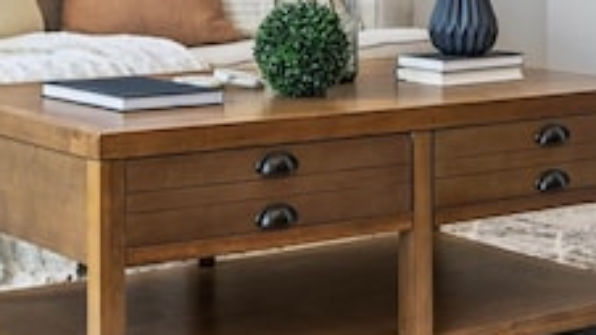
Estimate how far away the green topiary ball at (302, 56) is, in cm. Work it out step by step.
Endpoints: (252, 51), (352, 51)
True size ≈ 17.2 cm
Size in pixels = 352 - 252 = 100 px
Focal length ≈ 1610 px
Depth = focal length · true size / size in pixels = 1610 · 17.2 / 100 = 276.9 cm
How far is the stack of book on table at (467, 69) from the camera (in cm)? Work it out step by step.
Endpoints: (395, 70), (523, 68)
True size ≈ 24.2 cm
Size in pixels = √((523 - 395)² + (70 - 68)²) = 128 px
Depth = focal length · true size / size in pixels = 1610 · 24.2 / 128 = 304.4 cm
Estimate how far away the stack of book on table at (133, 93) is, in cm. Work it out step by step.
Endpoints: (41, 94), (223, 94)
True size ≈ 30.0 cm
Size in pixels = 223 - 41 = 182 px
Depth = focal length · true size / size in pixels = 1610 · 30.0 / 182 = 265.4 cm
